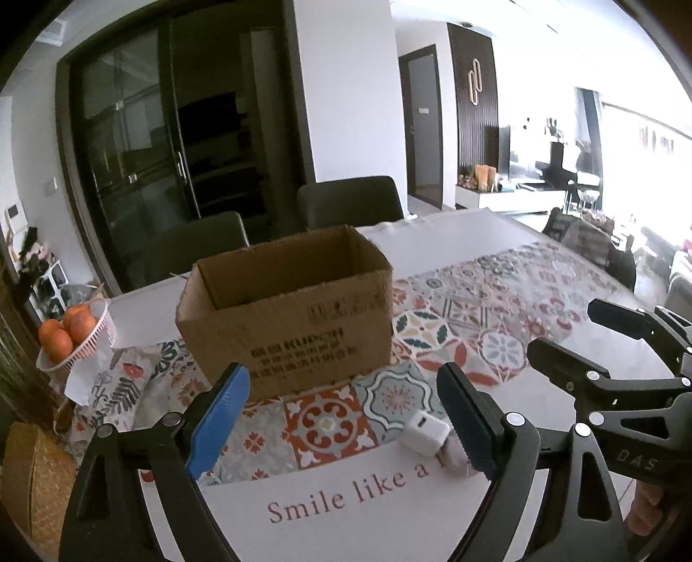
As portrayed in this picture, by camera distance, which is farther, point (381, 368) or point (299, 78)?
point (299, 78)

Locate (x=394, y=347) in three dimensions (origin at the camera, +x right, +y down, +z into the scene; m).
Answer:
(0.075, 0.078, 0.378)

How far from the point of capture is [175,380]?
350 mm

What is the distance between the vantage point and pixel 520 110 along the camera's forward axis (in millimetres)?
2117

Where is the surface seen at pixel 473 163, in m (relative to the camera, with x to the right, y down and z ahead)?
(1.457, -1.460, 2.455)

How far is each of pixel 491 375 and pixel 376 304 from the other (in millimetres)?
197

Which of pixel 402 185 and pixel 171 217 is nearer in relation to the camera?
pixel 171 217

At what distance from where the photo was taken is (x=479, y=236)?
2.172 feet

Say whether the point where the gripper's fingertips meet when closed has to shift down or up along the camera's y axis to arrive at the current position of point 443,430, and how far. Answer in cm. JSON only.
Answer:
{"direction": "down", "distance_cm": 9.8}

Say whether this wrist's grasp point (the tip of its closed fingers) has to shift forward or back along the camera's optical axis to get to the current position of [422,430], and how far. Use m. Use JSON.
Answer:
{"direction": "forward", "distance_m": 0.094}

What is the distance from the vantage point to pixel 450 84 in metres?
1.964

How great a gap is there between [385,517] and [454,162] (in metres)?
3.048

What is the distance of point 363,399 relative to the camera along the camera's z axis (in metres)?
0.313

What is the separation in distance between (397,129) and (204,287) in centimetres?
153.6

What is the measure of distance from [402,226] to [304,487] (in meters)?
0.696

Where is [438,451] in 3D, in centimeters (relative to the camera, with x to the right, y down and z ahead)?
(10.5, 17.3, 24.2)

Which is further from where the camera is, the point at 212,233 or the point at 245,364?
the point at 212,233

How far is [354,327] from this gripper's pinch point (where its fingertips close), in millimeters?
161

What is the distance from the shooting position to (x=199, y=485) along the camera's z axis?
21.5 cm

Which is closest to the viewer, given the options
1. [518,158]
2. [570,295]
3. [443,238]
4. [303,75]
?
[570,295]

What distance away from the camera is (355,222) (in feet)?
2.980

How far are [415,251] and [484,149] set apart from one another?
9.049ft

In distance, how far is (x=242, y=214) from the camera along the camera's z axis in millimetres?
1599

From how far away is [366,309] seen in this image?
281 mm

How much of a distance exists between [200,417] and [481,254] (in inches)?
25.44

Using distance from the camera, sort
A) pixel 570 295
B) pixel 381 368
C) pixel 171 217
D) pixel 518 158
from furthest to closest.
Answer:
1. pixel 518 158
2. pixel 171 217
3. pixel 570 295
4. pixel 381 368

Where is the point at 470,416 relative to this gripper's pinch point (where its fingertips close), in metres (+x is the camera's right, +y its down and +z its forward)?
(0.044, 0.007, -0.054)
